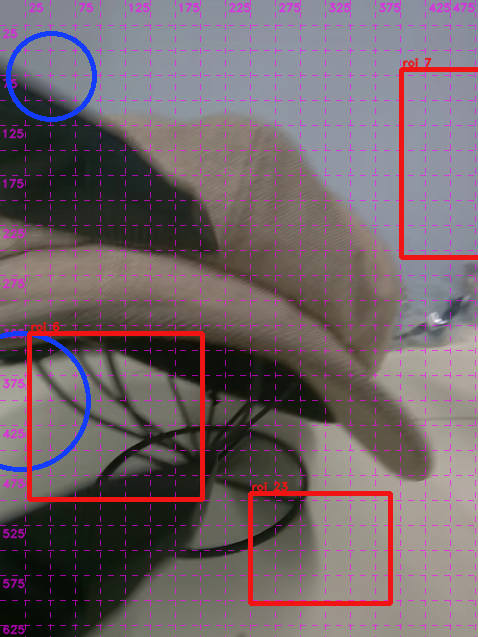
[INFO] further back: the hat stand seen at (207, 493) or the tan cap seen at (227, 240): The tan cap.
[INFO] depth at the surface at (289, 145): 13 cm.
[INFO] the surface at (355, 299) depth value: 15 cm.
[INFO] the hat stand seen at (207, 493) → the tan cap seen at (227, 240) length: 7 cm.
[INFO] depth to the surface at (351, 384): 10 cm.
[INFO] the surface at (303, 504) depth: 22 cm.
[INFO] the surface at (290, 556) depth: 18 cm.
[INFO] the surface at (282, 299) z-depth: 13 cm.
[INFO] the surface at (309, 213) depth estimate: 13 cm.
